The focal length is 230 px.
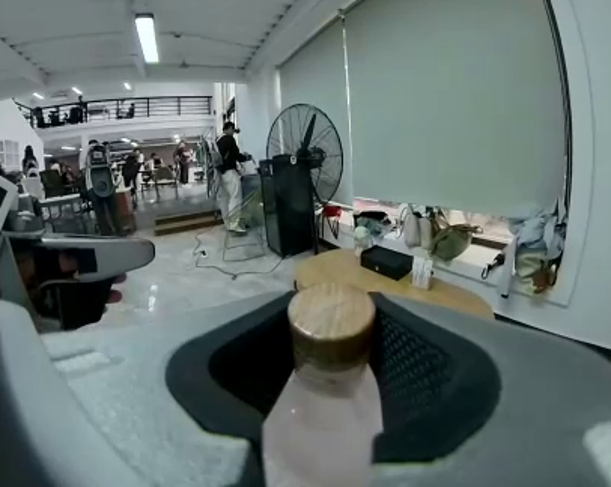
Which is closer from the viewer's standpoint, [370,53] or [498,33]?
[498,33]

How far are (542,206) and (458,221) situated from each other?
686 millimetres

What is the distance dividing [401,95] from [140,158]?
4.929 m

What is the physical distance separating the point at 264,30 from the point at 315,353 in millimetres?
3617

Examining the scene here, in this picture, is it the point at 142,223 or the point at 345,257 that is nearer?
the point at 345,257

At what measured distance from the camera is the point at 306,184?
1.575 meters

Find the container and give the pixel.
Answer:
(321, 403)

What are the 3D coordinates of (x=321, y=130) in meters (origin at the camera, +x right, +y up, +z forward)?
(0.088, 0.717, 1.316)

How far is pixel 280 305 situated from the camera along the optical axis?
103 mm

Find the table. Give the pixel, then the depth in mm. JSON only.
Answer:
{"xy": [462, 295], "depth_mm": 839}

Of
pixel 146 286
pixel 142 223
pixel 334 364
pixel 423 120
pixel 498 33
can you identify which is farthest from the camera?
pixel 142 223

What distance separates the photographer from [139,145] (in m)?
4.151

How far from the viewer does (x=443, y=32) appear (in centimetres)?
88.5

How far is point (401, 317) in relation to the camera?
8.6 cm

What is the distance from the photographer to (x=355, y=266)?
123.3cm

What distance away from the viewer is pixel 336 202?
2.524 meters

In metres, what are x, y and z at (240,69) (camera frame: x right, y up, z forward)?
(-1.352, 3.144, 3.413)

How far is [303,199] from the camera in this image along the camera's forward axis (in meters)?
1.614

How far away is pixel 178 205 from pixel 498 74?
514.3 centimetres
